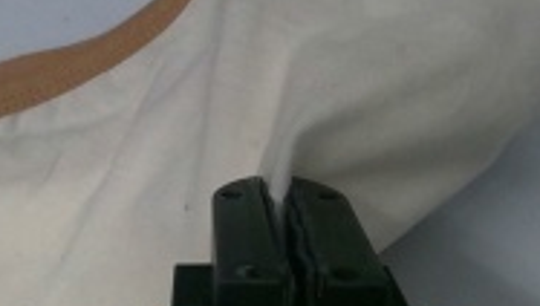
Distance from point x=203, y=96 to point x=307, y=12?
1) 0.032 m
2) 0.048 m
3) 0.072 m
1)
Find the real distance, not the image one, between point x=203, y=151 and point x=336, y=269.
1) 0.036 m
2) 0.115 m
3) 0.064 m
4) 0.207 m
3)
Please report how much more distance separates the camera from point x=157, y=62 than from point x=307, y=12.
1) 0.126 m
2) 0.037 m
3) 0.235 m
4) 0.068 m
2)
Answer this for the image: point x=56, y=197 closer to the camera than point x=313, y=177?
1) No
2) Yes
1)
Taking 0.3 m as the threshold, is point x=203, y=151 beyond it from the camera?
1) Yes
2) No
2)
